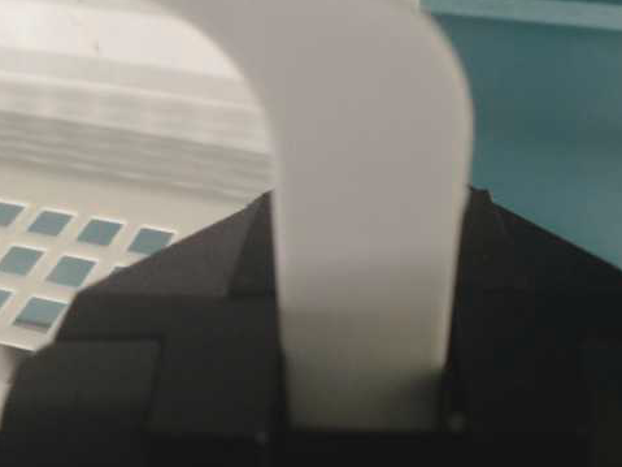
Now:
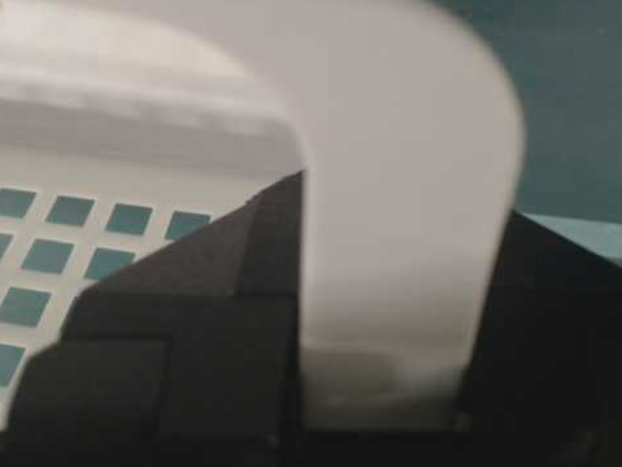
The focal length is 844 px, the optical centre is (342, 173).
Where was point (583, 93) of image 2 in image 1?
out of view
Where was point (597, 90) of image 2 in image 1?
out of view
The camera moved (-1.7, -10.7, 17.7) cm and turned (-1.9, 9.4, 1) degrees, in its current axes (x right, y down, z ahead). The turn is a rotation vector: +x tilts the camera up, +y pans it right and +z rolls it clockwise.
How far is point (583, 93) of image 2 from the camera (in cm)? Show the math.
Match in image 1: out of view, so can't triangulate
Depth ~ 22.6 cm
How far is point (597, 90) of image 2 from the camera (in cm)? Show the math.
Match in image 1: out of view, so can't triangulate
Depth ~ 22.5 cm
